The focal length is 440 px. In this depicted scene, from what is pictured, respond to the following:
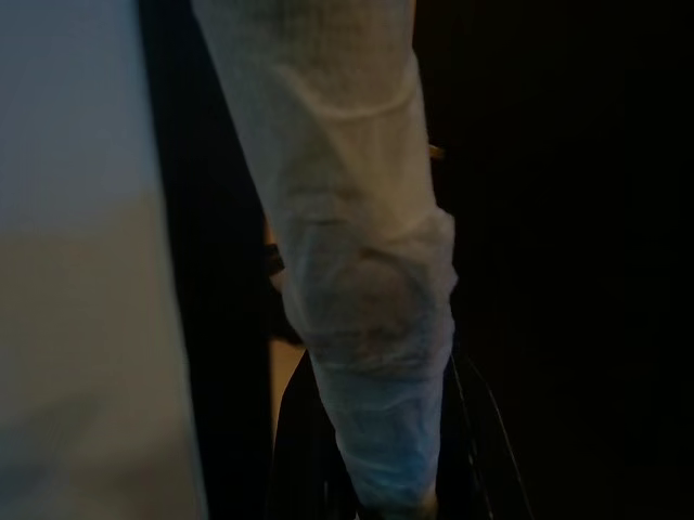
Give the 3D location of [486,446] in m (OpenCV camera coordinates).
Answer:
(0.021, 0.030, 0.069)

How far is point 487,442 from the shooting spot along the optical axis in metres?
0.070

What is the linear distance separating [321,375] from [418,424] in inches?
0.60

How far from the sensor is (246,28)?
6.8 centimetres

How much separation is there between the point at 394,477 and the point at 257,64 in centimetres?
6.6

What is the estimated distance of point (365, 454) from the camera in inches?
2.49

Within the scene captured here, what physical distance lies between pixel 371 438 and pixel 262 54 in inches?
2.37

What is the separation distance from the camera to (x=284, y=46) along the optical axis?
67mm

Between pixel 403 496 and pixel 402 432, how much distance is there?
1.1cm

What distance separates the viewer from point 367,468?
0.209ft

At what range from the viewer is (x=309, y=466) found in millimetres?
66

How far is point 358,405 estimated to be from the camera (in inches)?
2.40

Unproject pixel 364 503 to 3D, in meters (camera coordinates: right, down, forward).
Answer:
(0.002, 0.038, 0.066)

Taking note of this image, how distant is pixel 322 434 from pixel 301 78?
5.6 cm

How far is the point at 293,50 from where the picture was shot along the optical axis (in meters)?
0.067

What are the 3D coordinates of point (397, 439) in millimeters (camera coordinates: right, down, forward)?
(7, 26, 61)

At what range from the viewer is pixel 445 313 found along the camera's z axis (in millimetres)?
61
